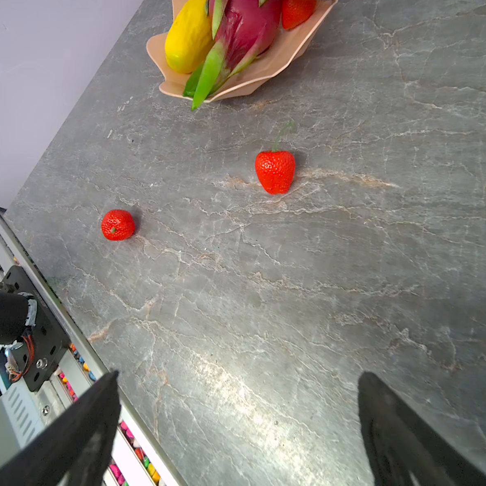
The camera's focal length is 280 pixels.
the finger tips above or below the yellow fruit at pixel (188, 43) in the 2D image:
below
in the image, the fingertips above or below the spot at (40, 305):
below
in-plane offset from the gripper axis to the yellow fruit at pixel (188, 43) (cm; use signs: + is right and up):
(-4.7, 12.5)
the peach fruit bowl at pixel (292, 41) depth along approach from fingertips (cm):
27.7
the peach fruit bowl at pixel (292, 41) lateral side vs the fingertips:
right
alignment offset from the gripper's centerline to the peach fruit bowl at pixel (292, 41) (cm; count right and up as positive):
(6.2, 12.5)
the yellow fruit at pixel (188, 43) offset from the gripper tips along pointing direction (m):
0.291
